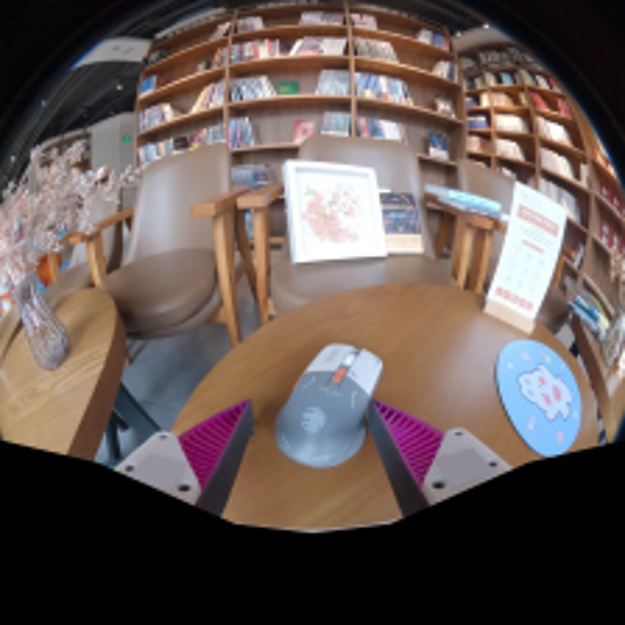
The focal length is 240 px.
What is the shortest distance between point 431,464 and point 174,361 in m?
1.076

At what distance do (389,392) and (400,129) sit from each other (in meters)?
1.759

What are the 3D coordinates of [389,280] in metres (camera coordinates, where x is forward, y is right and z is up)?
(0.574, 0.187, 0.076)

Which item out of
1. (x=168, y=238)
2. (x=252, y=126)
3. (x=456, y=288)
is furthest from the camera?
(x=252, y=126)

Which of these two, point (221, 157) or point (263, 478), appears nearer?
point (263, 478)

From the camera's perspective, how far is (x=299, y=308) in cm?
32.5

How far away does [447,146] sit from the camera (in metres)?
1.435

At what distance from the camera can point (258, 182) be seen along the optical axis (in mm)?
1499

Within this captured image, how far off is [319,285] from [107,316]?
445 mm

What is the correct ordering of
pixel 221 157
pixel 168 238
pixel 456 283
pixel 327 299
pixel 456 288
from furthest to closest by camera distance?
pixel 168 238 > pixel 221 157 > pixel 456 283 > pixel 456 288 > pixel 327 299

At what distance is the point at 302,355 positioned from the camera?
0.841 feet

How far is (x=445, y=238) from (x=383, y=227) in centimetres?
43.5

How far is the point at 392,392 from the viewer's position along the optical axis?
21.7 cm

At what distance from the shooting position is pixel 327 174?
0.619 meters

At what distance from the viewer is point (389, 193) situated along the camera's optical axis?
730mm

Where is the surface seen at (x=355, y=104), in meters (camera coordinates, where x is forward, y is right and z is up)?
(1.148, 0.285, 1.368)

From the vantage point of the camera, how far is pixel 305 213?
620 millimetres

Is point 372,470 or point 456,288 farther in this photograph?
point 456,288

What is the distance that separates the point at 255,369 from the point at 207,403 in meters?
0.060

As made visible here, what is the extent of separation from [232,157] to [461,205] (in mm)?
1626

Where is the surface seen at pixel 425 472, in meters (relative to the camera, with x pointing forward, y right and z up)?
(0.071, 0.044, -0.062)

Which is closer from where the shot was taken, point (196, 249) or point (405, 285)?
point (405, 285)

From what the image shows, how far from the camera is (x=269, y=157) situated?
1.602 metres
